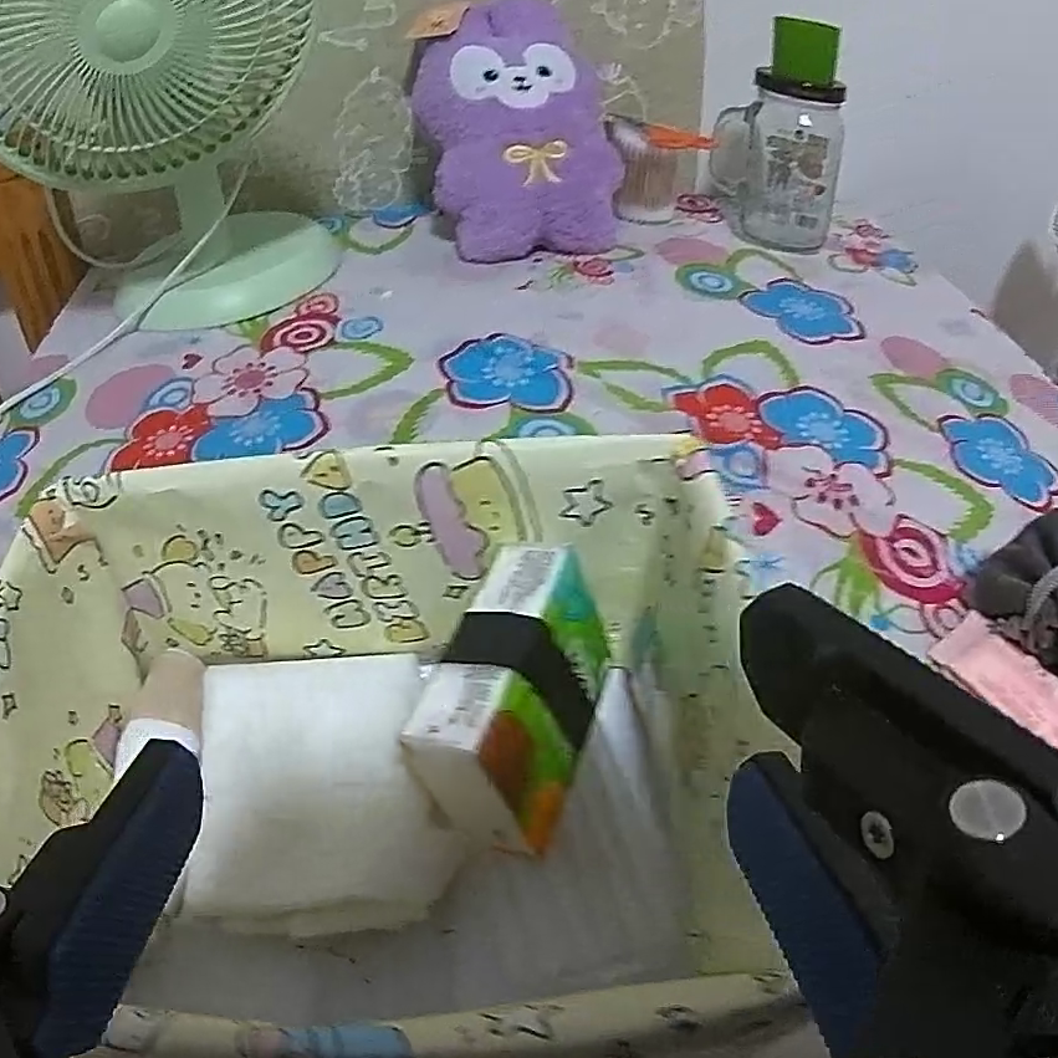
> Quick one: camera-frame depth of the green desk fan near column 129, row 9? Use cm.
From where the picture was taken, the green desk fan near column 129, row 9 is about 28.9 centimetres away.
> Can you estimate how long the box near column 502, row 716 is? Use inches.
The object referred to as the box near column 502, row 716 is roughly 3.3 inches long.
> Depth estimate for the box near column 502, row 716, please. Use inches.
The estimated depth of the box near column 502, row 716 from the camera is 6.9 inches.
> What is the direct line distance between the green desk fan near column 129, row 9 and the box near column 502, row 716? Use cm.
A string stretched from the green desk fan near column 129, row 9 to the box near column 502, row 716 would measure 37.4 centimetres.
